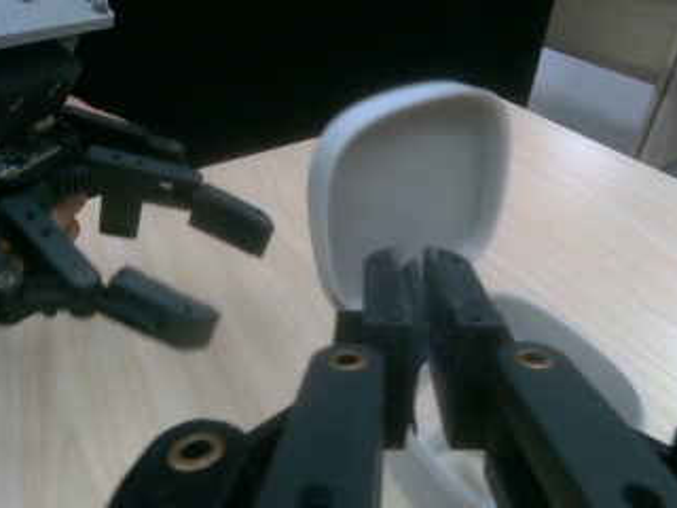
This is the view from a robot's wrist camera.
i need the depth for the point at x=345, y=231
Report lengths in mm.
140 mm
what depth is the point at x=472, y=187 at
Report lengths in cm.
16.6 cm
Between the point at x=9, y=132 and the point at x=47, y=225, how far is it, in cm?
4.2 cm
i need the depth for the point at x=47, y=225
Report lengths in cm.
18.0 cm
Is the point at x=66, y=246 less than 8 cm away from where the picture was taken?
no
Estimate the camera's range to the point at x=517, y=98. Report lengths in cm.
123.7 cm
